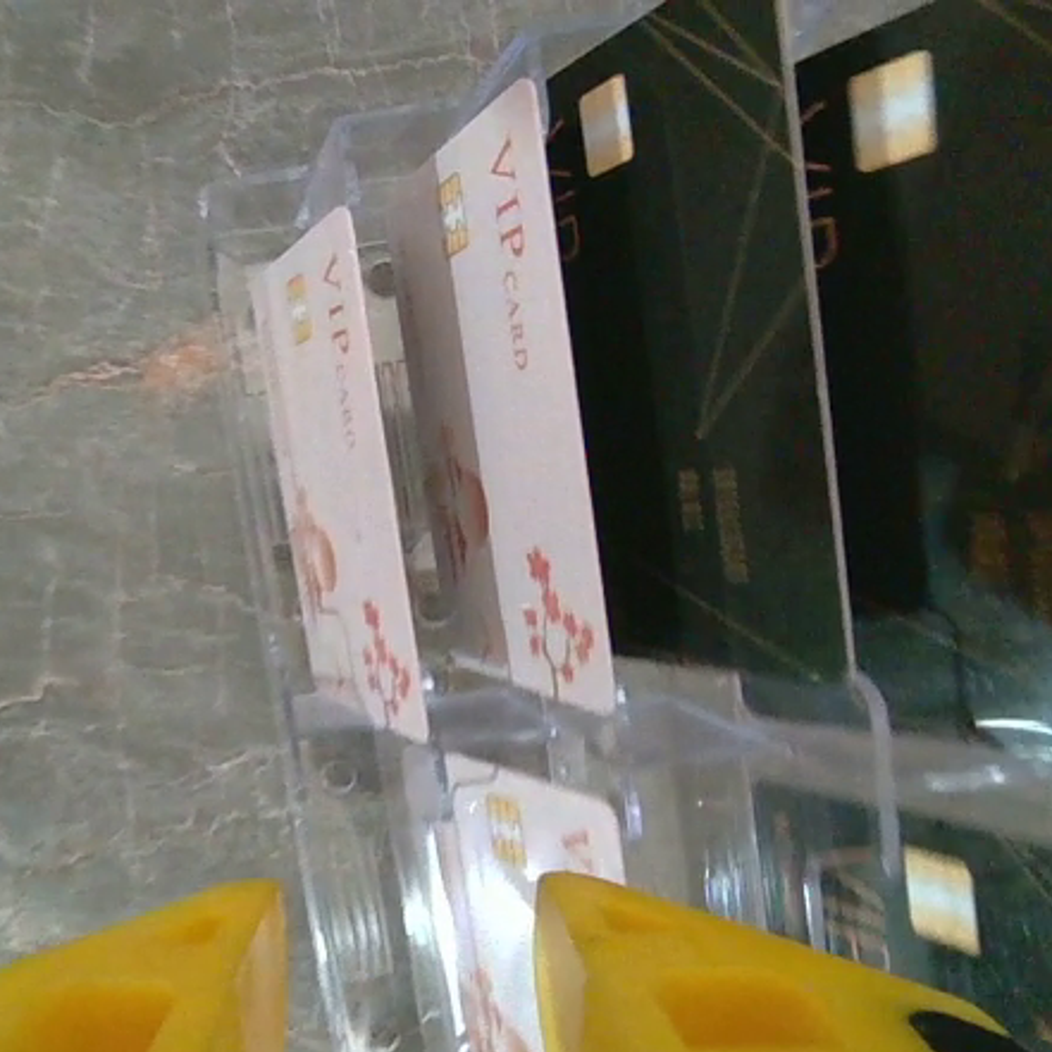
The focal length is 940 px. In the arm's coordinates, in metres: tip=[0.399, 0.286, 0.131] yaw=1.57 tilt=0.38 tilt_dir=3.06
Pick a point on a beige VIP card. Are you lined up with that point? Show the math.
Beige VIP card: at (475, 239)
Going straight down, the gripper lands at: (393, 743)
Error right in the picture ~ 0.013 m
Error up in the picture ~ 0.080 m
Picture right, in the arm's axes = (cos(yaw), sin(yaw)) = (cos(1.57), sin(1.57)) = (0.001, 1.000)
Picture up, in the arm's axes = (-sin(yaw), cos(yaw)) = (-1.000, 0.001)
Move = error right * picture right + error up * picture up = 0.013 * (0.001, 1.000) + 0.080 * (-1.000, 0.001) = (-0.080, 0.013) m
Goal = tip + move = (0.399, 0.286) + (-0.080, 0.013) = (0.319, 0.299) m
Distance to move = sqrt((-0.080)**2 + 0.013**2) = 0.081 m
Lined up (within 0.02 m)? 0.081 >= 0.02, so no
